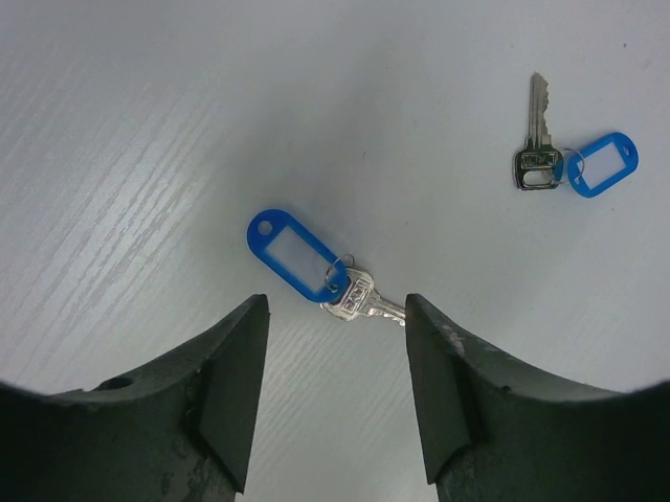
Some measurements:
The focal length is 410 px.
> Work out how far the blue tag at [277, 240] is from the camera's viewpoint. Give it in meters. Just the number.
0.170
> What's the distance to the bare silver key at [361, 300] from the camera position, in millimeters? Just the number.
185
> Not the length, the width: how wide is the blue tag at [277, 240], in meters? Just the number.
0.022
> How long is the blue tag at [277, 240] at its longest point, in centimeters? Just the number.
5.0
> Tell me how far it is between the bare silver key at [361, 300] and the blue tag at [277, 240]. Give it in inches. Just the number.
1.9
